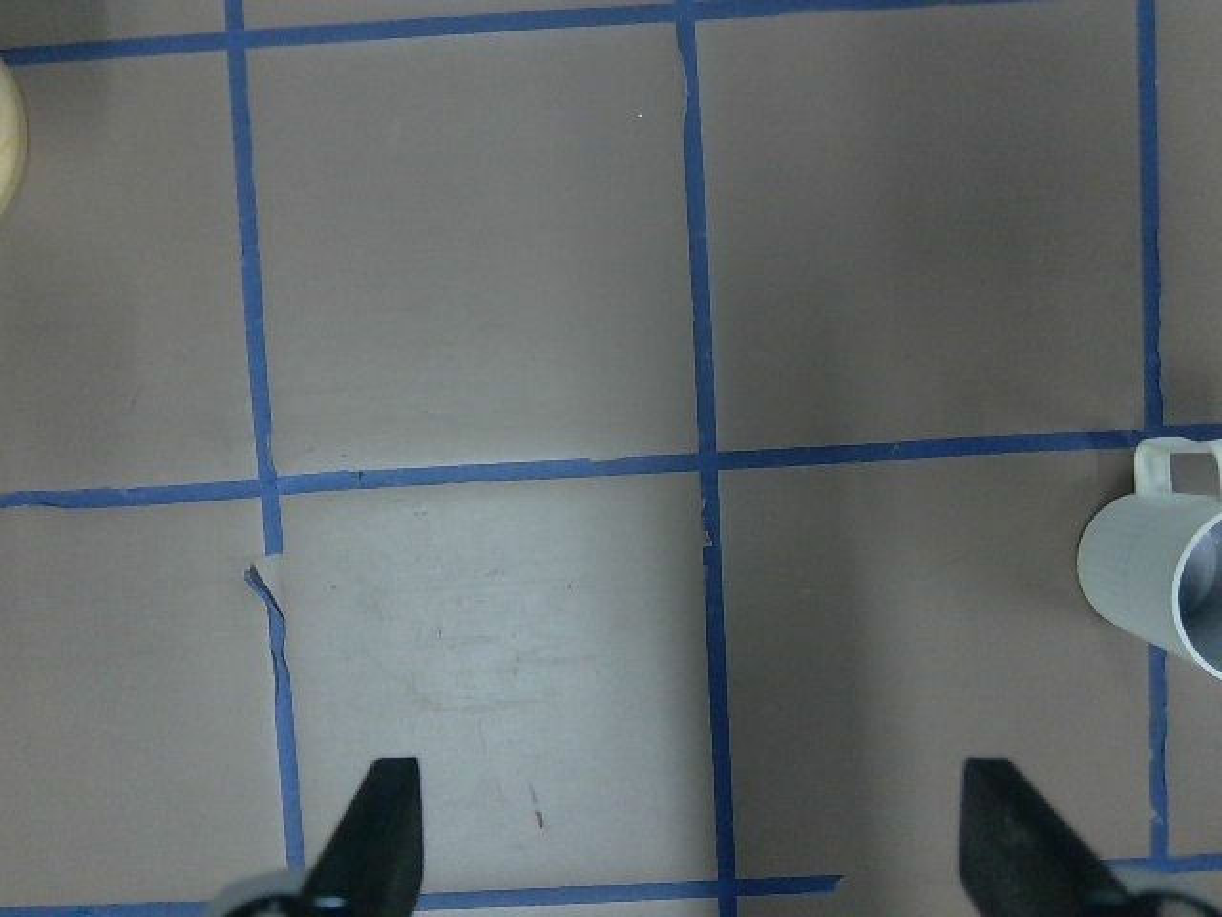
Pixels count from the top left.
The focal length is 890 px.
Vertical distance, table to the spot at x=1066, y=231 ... 0.0 inches
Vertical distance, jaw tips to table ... 12.7 inches
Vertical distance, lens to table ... 18.9 inches
